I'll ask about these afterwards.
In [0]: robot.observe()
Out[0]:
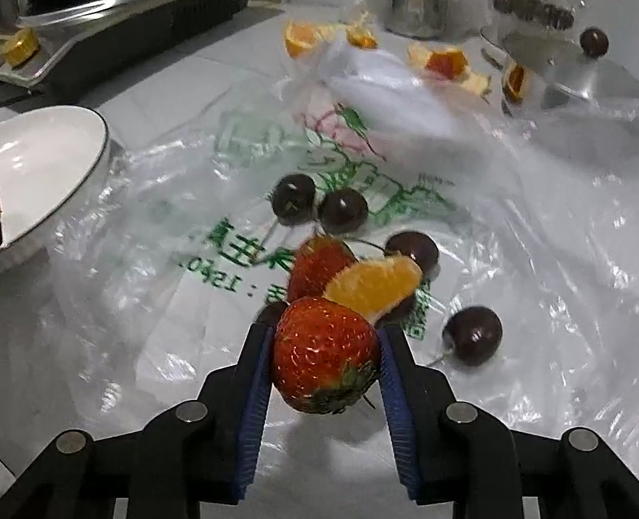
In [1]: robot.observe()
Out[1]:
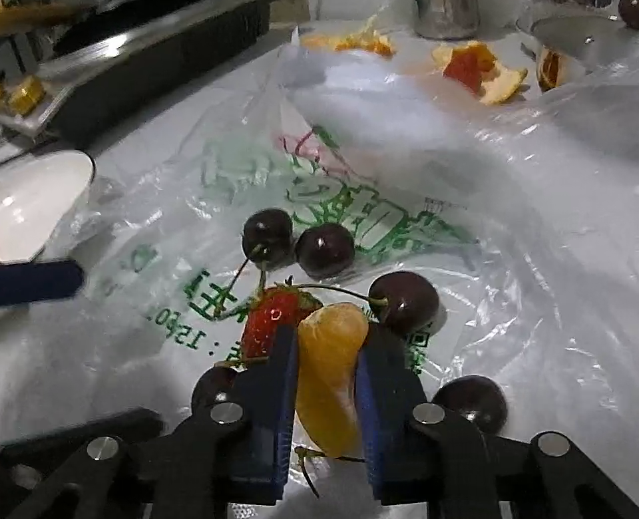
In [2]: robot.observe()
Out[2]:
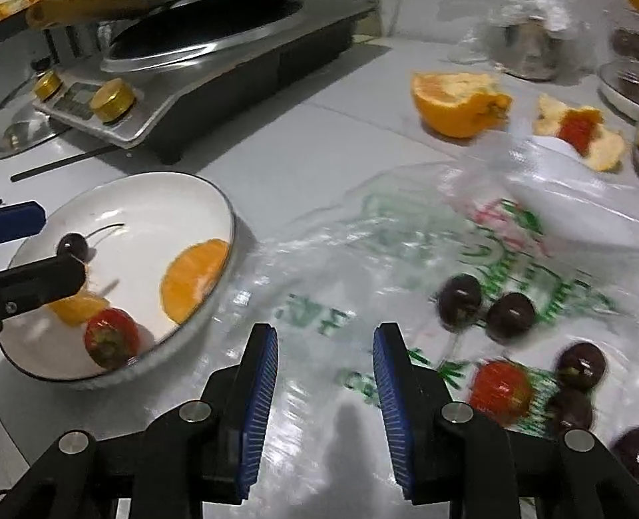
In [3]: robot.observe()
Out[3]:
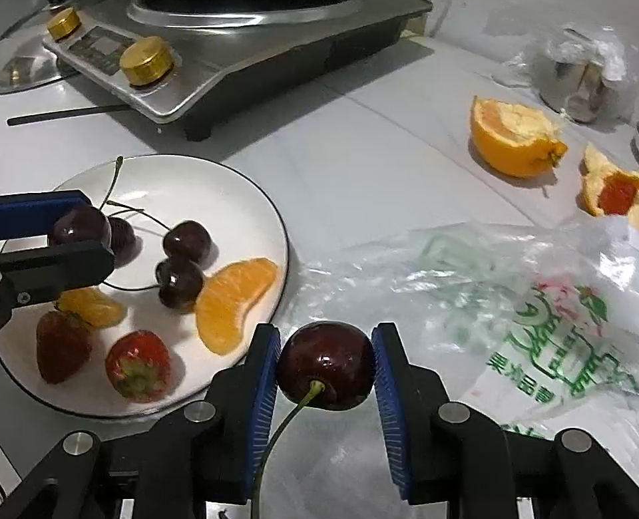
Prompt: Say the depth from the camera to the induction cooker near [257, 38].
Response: Its depth is about 30.1 cm.

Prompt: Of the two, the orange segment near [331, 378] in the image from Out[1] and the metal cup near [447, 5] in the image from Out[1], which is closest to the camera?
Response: The orange segment is closer.

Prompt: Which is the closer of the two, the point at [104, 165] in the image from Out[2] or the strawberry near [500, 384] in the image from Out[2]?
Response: Closer: the strawberry near [500, 384] in the image from Out[2]

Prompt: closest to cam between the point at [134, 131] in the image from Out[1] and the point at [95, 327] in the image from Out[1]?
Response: The point at [95, 327] in the image from Out[1], it seems.

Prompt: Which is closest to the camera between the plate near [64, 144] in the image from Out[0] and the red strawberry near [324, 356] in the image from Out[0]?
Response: The red strawberry is the nearer one.

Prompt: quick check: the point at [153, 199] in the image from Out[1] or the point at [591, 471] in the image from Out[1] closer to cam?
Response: The point at [591, 471] in the image from Out[1] is the nearer one.

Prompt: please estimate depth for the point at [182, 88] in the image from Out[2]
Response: Close to 30.8 cm.

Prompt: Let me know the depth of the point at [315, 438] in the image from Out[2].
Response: Roughly 18.3 cm.

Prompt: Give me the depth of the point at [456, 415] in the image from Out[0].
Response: Depth: 7.8 cm.

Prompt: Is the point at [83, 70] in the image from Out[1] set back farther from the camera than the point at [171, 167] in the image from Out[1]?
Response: Yes.

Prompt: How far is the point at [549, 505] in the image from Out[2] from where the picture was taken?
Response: The camera is 6.1 cm from the point at [549, 505] in the image from Out[2].

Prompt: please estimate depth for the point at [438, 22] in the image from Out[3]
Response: I'd say 54.6 cm.

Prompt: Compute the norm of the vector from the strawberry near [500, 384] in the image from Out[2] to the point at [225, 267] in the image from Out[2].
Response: That's roughly 15.3 cm.

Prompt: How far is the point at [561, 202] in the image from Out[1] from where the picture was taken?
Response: About 11.9 cm.

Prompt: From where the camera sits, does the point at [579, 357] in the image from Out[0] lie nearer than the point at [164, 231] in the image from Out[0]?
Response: Yes.

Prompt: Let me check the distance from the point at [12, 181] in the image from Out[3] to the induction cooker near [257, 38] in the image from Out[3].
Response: About 25.7 cm.

